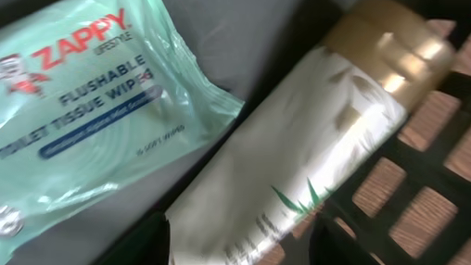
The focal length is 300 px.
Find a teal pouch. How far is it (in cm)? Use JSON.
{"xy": [80, 101], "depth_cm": 11.4}
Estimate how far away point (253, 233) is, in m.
0.13
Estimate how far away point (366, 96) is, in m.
0.12
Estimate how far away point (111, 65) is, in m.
0.12
